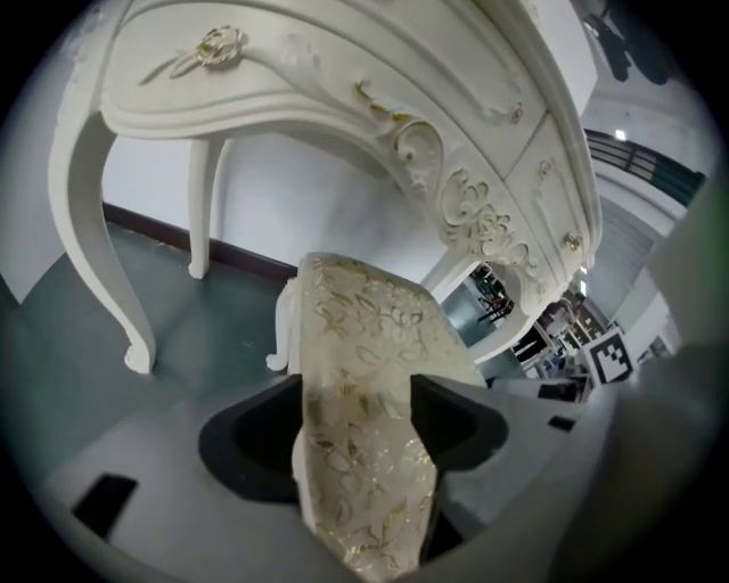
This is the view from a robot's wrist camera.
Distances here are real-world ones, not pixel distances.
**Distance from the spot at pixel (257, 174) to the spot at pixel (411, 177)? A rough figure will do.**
52 centimetres

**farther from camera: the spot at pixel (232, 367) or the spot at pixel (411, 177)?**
the spot at pixel (232, 367)

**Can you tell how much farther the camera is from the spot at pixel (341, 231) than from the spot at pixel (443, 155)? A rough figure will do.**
47 centimetres

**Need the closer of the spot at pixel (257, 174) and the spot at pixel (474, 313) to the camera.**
the spot at pixel (257, 174)

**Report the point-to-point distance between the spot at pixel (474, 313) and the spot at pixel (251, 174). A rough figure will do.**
235 centimetres

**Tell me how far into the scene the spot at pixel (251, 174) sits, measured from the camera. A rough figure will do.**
40 centimetres

